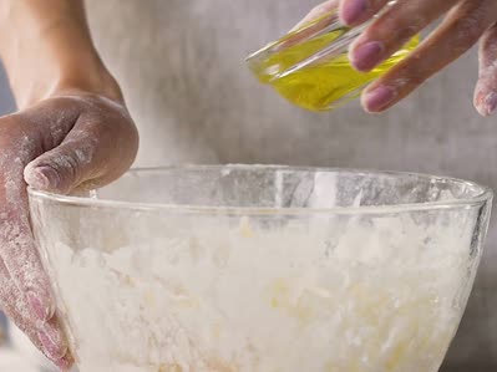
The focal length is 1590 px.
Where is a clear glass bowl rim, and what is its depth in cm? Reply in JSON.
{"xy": [214, 209], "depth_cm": 68.7}
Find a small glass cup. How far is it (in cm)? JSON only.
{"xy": [320, 62], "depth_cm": 78.9}
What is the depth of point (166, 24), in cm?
114.3
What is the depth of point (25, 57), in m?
1.032
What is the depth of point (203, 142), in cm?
113.2
